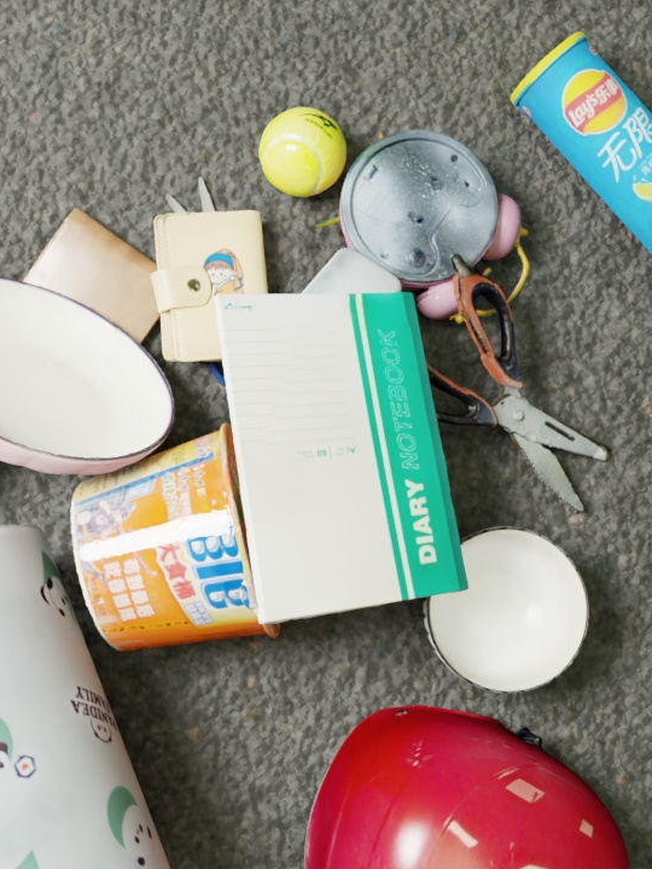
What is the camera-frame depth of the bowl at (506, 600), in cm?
80.6
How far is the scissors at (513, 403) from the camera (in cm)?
80.9
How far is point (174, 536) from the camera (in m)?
0.704
